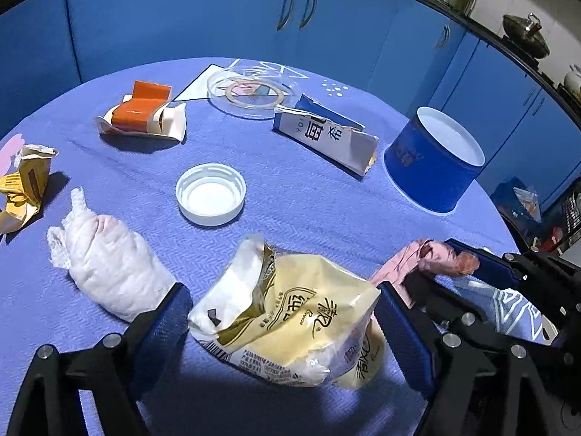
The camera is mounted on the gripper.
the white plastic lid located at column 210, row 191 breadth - 4.0 centimetres
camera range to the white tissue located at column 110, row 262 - 9.7 centimetres
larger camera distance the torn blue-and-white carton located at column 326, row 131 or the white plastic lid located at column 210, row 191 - the torn blue-and-white carton
